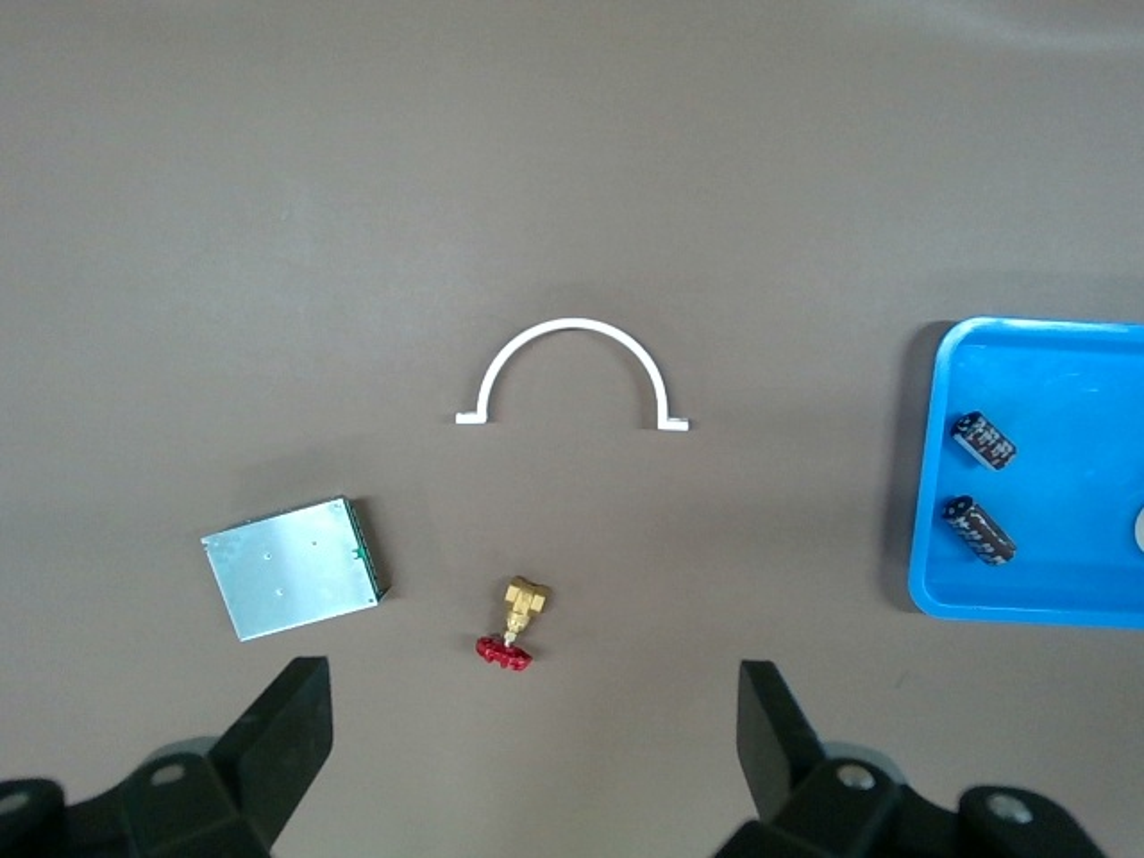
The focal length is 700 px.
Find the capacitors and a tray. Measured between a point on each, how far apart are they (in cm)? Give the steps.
Capacitors: pixel (984, 442), depth ≈ 59.0 cm
Tray: pixel (1055, 538), depth ≈ 62.7 cm
Difference in the image plane ≈ 12.5 cm
Depth difference = 62.7 - 59.0 = 3.7 cm
Total distance = sqrt(difference in the image plane^2 + depth difference^2) = sqrt(12.5^2 + 3.7^2) = 13.0 cm
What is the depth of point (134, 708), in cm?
65.2
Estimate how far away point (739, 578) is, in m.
0.633
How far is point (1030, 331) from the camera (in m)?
0.572
